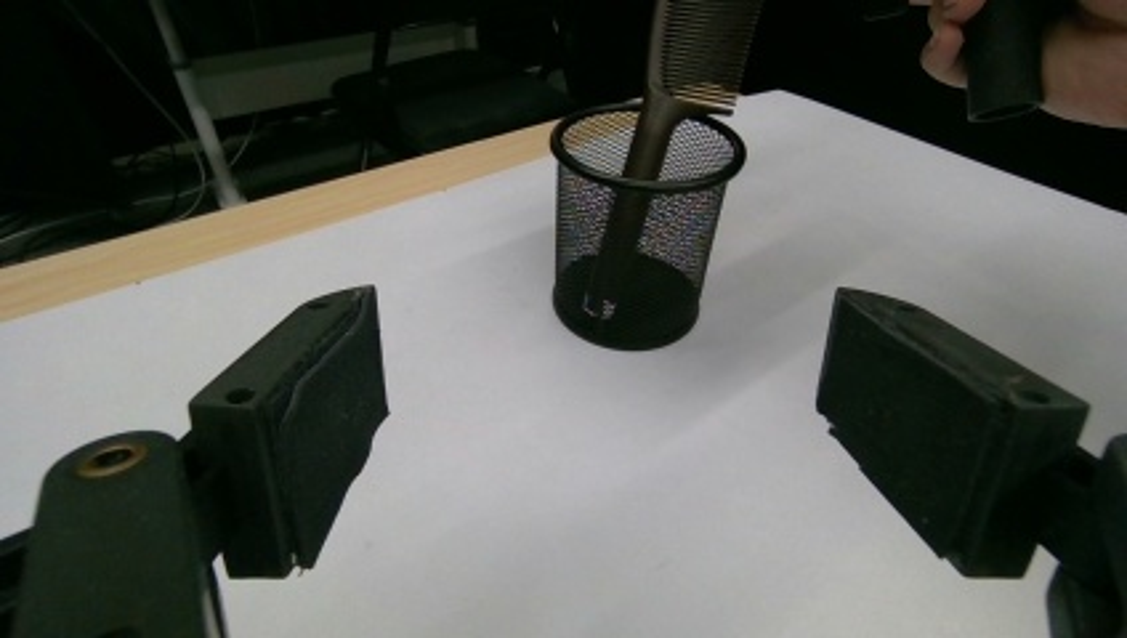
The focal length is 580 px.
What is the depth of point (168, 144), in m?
1.555
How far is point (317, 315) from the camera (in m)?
0.089
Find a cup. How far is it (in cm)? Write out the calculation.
Pixel: (644, 227)
Edge pixels: (555, 216), (710, 241)
Span in pixels = sqrt((710 - 555)**2 + (241 - 216)**2) = 157 px
True span ~ 7.5 cm
Distance = focal length * true span / span in pixels = 580 * 7.5 / 157 = 27.7 cm
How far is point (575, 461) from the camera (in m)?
0.251
